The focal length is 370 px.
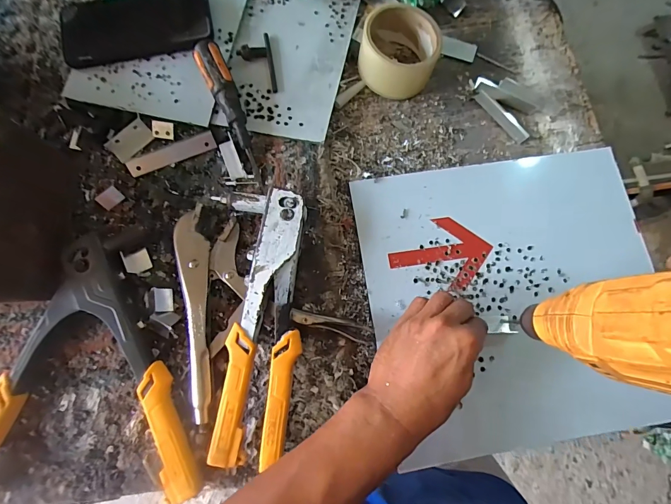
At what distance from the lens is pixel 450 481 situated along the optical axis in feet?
1.563

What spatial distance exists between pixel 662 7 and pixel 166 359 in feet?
7.801

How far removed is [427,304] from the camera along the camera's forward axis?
0.321m

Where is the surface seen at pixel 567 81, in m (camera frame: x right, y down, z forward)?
(0.282, -0.207, 0.445)

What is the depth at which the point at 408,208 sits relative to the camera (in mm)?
392

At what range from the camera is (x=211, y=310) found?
355 millimetres

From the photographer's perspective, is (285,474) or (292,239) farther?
(292,239)

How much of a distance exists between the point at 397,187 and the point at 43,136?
395mm

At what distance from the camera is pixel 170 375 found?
1.091 feet

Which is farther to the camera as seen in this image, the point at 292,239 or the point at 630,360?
the point at 292,239

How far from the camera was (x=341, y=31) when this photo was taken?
1.424 ft

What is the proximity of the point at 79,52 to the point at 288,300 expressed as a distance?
1.208 ft

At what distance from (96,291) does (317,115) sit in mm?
283

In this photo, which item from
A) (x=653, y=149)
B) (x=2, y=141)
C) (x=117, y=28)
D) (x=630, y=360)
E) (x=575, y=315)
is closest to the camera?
(x=630, y=360)

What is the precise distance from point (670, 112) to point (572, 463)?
1.474 m

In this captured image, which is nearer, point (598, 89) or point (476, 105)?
point (476, 105)

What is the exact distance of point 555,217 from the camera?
39.4cm

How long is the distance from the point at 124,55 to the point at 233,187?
0.665ft

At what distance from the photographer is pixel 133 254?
36.7 centimetres

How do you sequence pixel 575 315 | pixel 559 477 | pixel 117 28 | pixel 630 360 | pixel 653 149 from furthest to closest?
pixel 653 149 > pixel 559 477 > pixel 117 28 > pixel 575 315 > pixel 630 360

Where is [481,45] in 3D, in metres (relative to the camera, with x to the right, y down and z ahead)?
(0.182, -0.258, 0.455)

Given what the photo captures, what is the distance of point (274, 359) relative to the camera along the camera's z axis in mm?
315

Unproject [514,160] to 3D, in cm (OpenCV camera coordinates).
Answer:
(20.1, -10.3, 41.2)
